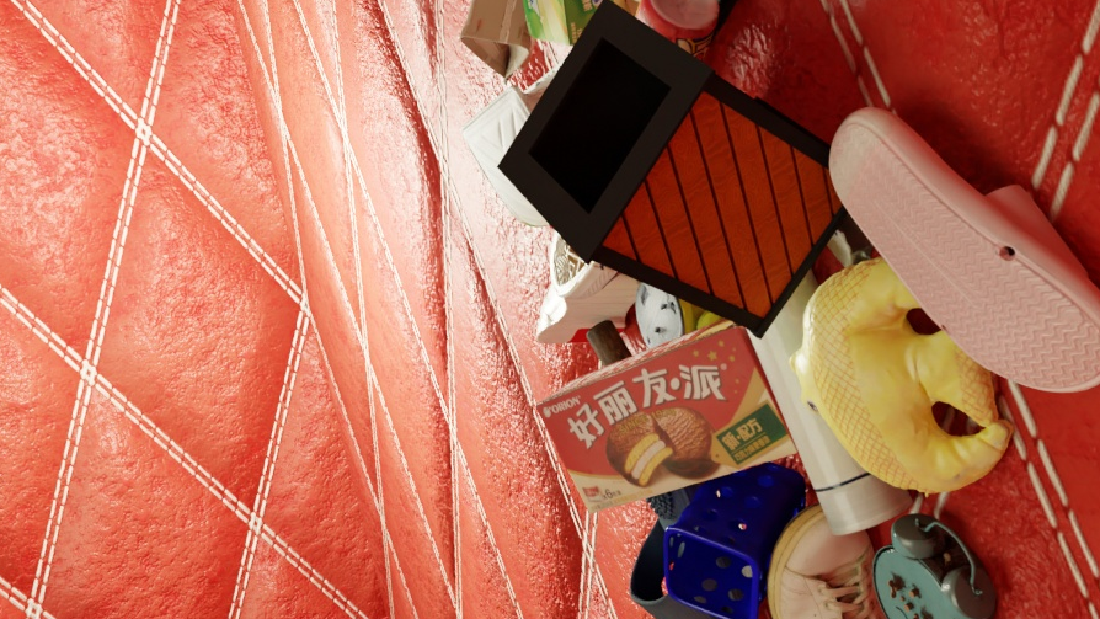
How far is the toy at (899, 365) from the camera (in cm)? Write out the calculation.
Edge pixels: (814, 292), (987, 475)
True size across the view ≈ 17.3 cm
Size in the image = sqrt((987 - 814)^2 + (475 - 292)^2) = 252 px
Focal length ≈ 1130 px
Distance from the camera = focal length * true size / size in the image = 1130 * 17.3 / 252 = 77.6 cm
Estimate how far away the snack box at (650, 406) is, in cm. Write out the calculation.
Edge pixels: (562, 463), (767, 384)
True size across the view ≈ 18.8 cm
Size in the image = sqrt((767 - 562)^2 + (463 - 384)^2) = 220 px
Distance from the camera = focal length * true size / size in the image = 1130 * 18.8 / 220 = 96.6 cm
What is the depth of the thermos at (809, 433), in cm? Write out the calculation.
Edge pixels: (780, 310), (877, 526)
True size across the view ≈ 18.1 cm
Size in the image = sqrt((877 - 780)^2 + (526 - 310)^2) = 237 px
Distance from the camera = focal length * true size / size in the image = 1130 * 18.1 / 237 = 86.3 cm
